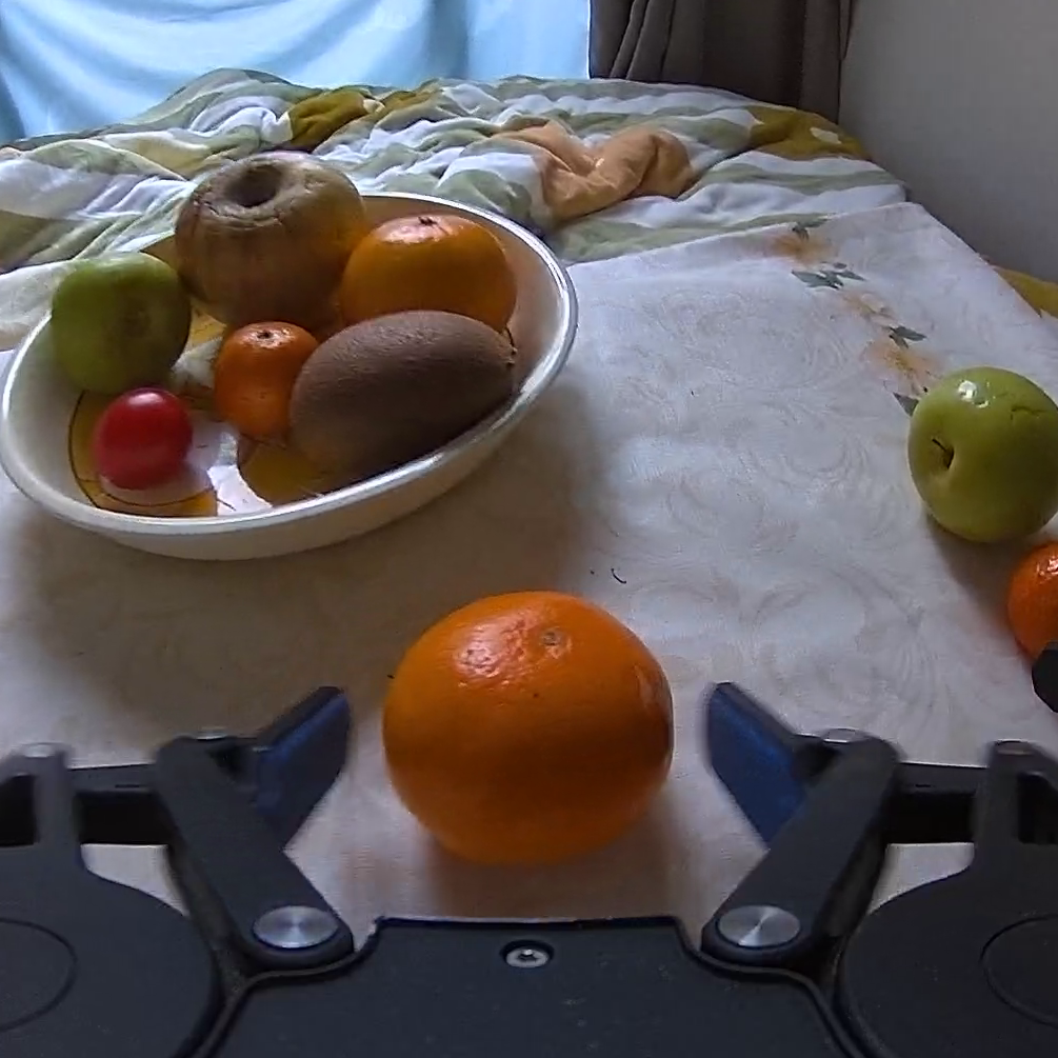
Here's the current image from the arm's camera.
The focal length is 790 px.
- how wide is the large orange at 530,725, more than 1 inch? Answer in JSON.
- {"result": true}
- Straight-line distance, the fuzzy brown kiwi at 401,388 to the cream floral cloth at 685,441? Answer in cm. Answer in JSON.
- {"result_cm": 9.7}
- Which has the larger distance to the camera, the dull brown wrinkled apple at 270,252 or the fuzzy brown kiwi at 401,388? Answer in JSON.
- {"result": "dull brown wrinkled apple"}
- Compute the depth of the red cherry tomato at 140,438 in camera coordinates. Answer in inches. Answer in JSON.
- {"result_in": 8.3}
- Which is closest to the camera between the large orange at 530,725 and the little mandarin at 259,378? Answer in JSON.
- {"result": "large orange"}
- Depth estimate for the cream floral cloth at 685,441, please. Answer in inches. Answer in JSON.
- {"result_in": 9.7}
